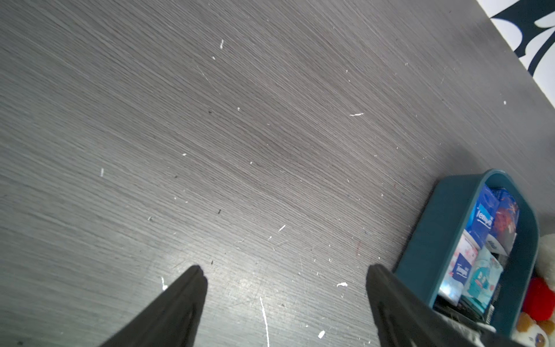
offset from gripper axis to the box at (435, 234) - 20.3cm right / 10.2cm down
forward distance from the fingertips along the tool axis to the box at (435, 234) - 12.8cm
